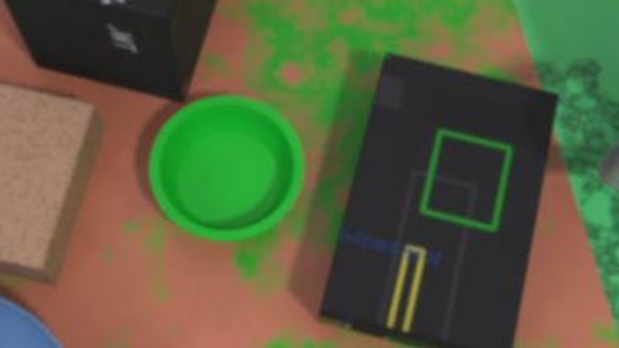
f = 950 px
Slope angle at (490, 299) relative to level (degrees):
0
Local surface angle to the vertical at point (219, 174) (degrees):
90
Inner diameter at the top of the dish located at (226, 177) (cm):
5
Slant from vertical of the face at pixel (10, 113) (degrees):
90
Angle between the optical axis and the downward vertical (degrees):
20
